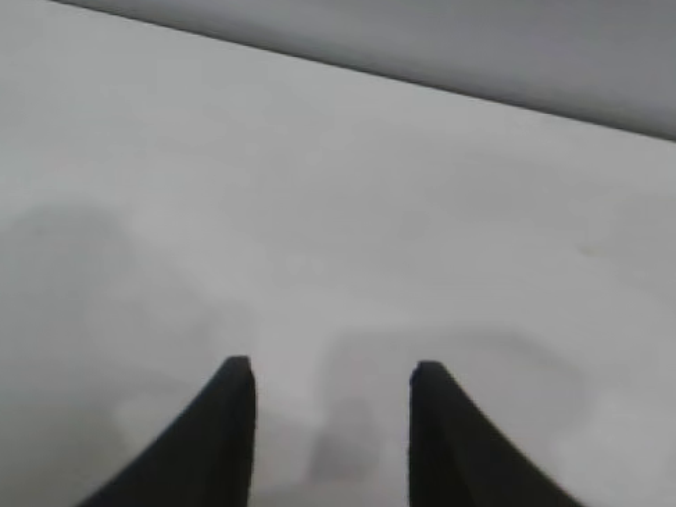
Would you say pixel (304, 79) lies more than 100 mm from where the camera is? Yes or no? Yes
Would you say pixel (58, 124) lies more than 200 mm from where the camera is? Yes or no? Yes
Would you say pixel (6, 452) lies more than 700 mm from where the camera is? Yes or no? No
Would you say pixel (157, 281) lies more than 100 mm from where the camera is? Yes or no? Yes
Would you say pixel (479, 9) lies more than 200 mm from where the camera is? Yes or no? Yes
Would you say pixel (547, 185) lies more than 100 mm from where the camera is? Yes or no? Yes
